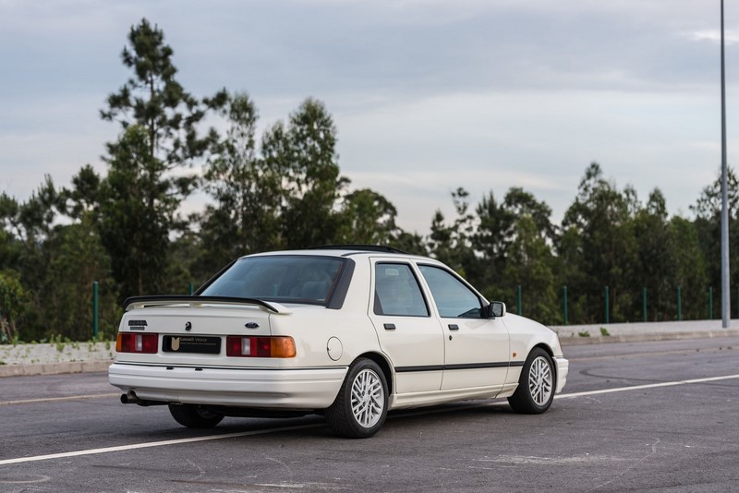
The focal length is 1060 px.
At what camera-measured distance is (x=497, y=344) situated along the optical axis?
988 cm

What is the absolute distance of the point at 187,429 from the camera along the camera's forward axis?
29.7 feet

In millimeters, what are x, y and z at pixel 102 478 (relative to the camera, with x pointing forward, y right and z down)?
(6578, -1646, 1435)

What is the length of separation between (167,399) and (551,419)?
3.76 meters

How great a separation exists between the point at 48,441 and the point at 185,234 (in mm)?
43990

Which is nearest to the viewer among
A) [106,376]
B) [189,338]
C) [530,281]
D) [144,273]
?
[189,338]

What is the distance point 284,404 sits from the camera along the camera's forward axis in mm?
7832

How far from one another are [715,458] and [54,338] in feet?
66.1

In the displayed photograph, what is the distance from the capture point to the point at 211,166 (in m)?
47.6

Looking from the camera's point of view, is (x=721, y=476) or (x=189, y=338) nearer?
(x=721, y=476)

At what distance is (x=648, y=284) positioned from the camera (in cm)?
5791

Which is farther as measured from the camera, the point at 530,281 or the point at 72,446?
the point at 530,281

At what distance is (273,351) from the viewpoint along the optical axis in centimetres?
783

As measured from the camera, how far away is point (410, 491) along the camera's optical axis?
20.5 feet

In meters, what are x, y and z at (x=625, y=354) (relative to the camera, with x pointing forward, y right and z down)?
(21.06, 5.07, 2.15)

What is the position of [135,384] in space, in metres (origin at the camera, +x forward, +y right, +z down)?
(8.34, -1.84, 1.08)

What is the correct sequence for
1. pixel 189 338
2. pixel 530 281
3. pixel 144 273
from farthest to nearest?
pixel 530 281 → pixel 144 273 → pixel 189 338

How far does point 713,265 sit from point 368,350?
55880mm

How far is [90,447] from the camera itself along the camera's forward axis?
794cm

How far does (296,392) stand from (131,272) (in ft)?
128

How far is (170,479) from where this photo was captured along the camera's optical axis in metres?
6.57

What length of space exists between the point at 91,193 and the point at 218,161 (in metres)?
8.79

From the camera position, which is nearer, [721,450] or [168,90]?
[721,450]
